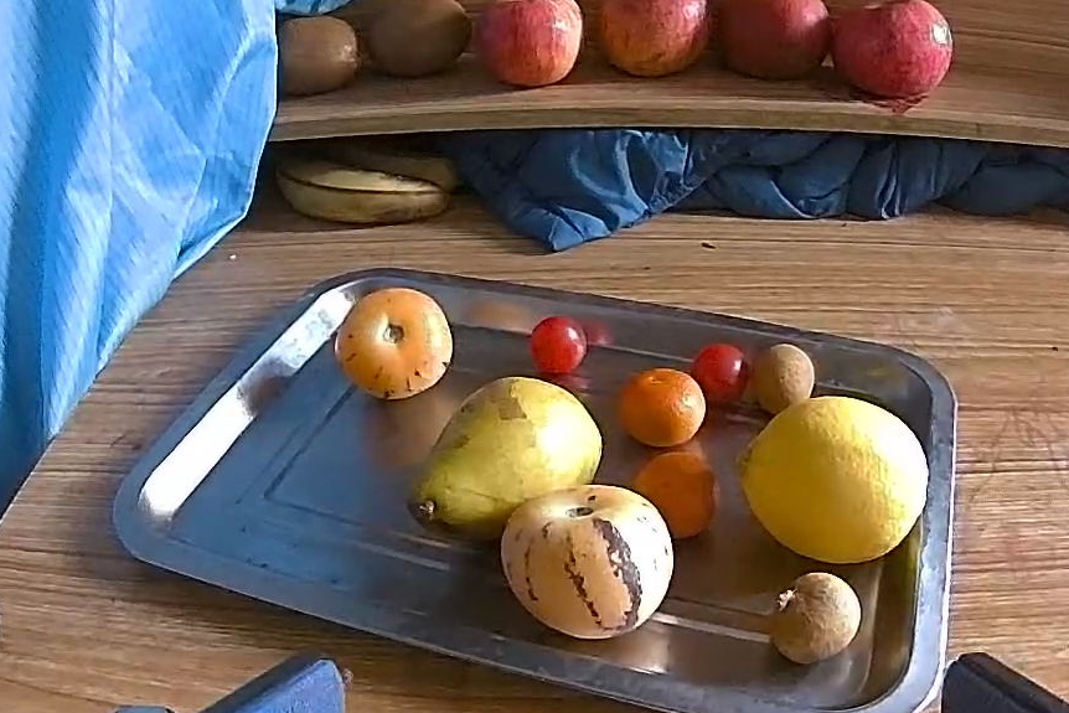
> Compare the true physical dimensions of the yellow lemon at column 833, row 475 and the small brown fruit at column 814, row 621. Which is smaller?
the small brown fruit
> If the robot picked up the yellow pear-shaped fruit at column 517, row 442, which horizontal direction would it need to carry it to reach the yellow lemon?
right
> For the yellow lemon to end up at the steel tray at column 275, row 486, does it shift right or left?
left
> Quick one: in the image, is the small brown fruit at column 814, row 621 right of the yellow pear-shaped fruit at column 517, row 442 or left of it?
right
